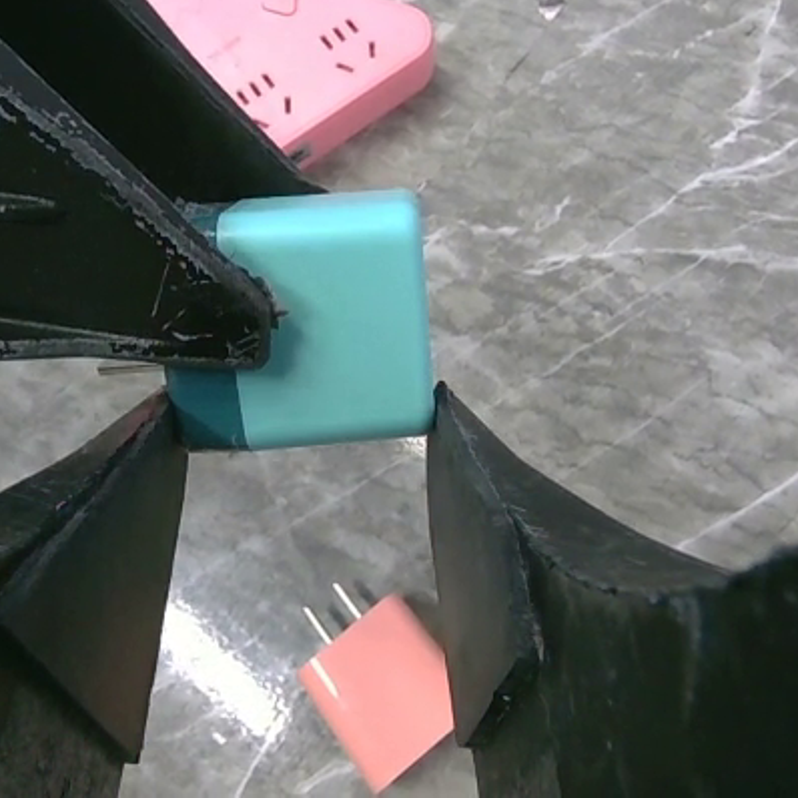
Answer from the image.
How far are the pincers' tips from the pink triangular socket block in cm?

Around 21.4 centimetres, I'd say.

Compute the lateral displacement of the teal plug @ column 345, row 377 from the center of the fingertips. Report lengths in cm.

Probably 0.8 centimetres right.

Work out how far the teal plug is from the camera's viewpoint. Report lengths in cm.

Depth: 12.9 centimetres.

